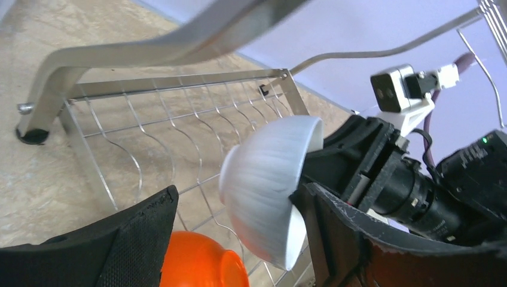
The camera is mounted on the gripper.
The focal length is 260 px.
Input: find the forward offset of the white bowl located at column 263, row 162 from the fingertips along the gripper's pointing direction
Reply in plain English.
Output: 0.8 inches.
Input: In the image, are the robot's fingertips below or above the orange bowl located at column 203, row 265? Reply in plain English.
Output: In the image, the robot's fingertips are above the orange bowl located at column 203, row 265.
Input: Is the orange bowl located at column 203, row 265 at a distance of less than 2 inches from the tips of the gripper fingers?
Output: No.
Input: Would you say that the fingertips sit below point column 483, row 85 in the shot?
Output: Yes.
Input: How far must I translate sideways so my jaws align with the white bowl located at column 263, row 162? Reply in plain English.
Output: Should be 0.5 inches right.
